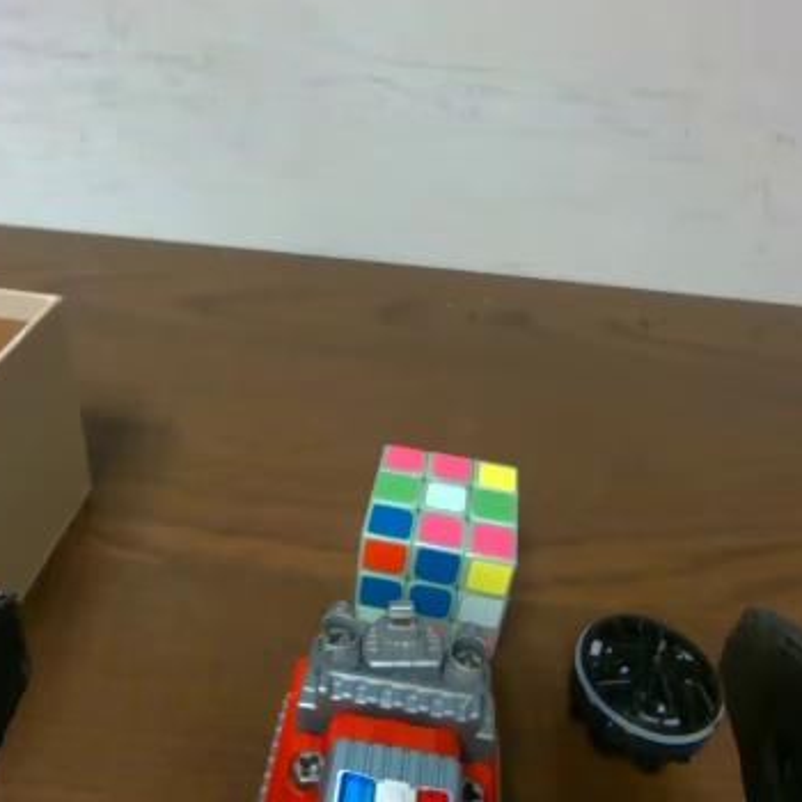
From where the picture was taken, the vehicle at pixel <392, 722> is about 19.1 cm away.
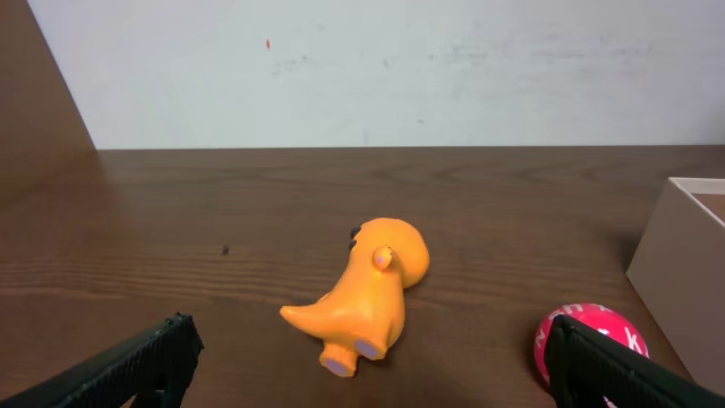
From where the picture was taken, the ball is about 22.8 cm away.
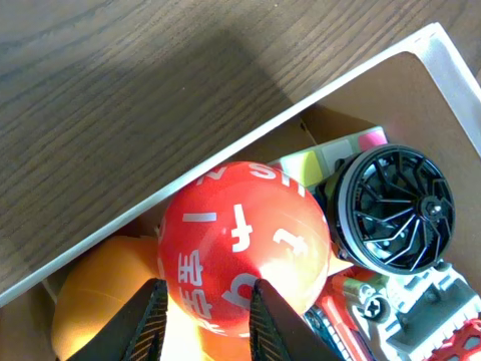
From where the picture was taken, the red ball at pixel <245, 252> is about 9.6 cm away.
